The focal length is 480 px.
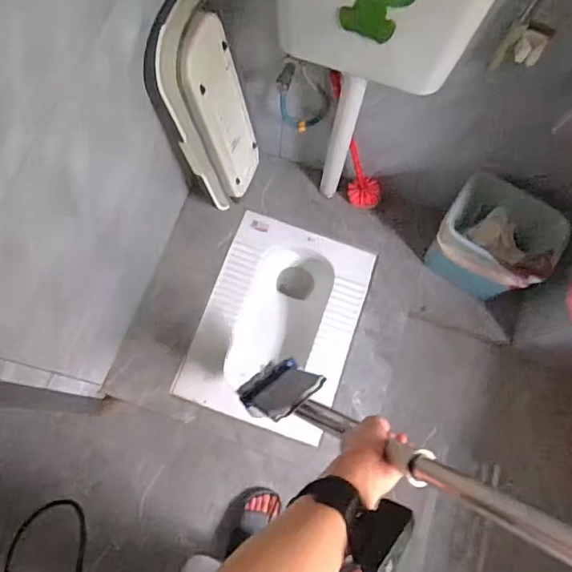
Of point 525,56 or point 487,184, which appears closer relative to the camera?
point 525,56

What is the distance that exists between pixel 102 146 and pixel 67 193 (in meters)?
0.11

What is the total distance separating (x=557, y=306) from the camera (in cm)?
123.8

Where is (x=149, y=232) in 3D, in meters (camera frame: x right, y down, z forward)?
(-0.347, -0.135, 1.229)

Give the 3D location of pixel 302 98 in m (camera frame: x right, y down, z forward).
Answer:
(0.038, -0.439, 1.131)

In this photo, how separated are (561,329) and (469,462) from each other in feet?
1.43

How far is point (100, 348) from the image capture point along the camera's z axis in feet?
3.83

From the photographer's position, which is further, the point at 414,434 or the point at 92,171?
the point at 414,434

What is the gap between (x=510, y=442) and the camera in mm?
1342

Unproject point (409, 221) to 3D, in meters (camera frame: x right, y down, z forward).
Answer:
(0.353, -0.184, 1.381)

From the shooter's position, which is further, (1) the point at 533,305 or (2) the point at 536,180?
(1) the point at 533,305

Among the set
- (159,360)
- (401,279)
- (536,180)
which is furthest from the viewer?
(401,279)

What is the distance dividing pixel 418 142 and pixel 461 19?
517 mm

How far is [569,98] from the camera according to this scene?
3.375ft

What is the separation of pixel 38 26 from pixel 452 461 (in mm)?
1340

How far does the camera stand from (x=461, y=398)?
1.37 metres

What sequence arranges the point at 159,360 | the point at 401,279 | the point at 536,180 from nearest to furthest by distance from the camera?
the point at 536,180 → the point at 159,360 → the point at 401,279

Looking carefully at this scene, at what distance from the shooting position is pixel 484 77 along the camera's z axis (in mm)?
1121

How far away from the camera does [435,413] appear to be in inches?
53.65

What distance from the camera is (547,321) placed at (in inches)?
50.10

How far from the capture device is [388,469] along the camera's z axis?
50.9cm

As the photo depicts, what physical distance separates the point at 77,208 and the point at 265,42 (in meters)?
0.64

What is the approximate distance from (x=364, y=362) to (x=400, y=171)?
0.53 metres
